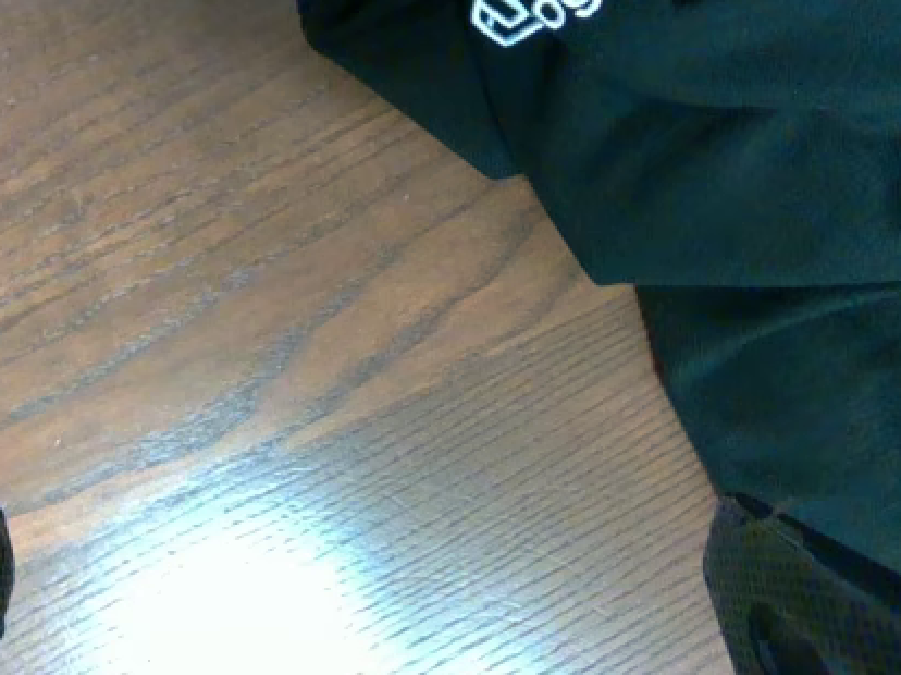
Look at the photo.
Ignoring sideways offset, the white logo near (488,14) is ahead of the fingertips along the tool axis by 14.5 centimetres.
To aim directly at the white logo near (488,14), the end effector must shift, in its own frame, up.
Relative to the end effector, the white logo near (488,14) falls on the right.
